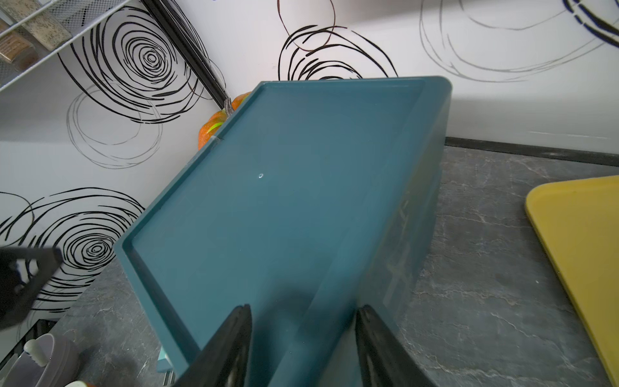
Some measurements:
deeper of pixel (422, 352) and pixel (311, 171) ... pixel (422, 352)
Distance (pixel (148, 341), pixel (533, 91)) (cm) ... 70.2
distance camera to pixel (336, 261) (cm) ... 9.6
